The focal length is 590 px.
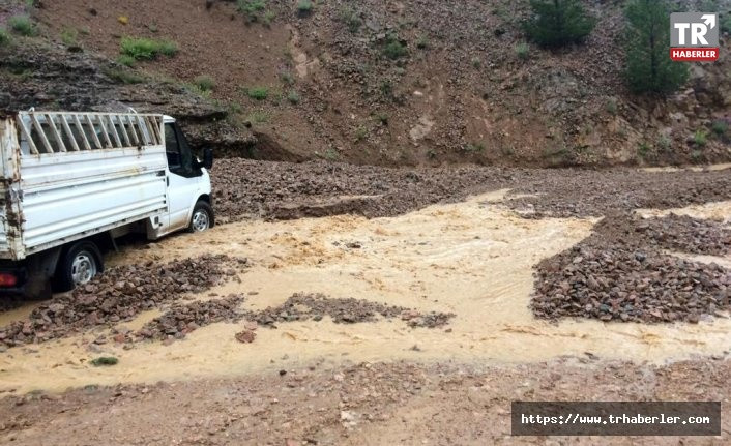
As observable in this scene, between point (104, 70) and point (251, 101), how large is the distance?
5.12 m

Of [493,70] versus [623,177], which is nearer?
[623,177]

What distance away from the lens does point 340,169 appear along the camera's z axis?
17.9 meters

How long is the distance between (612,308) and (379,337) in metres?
2.69

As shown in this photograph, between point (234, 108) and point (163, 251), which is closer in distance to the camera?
point (163, 251)

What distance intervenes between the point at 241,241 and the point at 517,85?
715 inches

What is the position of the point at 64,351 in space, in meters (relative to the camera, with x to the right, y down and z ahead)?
(-3.02, 1.29, 5.89)

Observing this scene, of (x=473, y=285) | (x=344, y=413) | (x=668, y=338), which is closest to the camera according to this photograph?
(x=344, y=413)

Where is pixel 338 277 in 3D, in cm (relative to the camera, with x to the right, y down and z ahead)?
(-39, 78, 829)

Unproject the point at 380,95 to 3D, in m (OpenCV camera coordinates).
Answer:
(0.60, -5.07, 23.36)

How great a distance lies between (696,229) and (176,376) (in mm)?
9177

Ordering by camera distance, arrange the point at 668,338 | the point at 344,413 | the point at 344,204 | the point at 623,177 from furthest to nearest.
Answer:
the point at 623,177 > the point at 344,204 > the point at 668,338 > the point at 344,413

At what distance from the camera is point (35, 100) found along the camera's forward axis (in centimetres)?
1647

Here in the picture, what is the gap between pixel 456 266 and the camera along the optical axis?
29.7ft

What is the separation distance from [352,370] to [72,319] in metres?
3.43

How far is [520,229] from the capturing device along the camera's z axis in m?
11.3

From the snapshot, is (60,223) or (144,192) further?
(144,192)

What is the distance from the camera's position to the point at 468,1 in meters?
29.2

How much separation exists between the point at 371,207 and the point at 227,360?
7752 millimetres

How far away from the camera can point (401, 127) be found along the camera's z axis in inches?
892

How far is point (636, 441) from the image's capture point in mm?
4043

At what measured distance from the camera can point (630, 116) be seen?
79.4ft

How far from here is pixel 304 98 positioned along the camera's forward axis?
22859mm
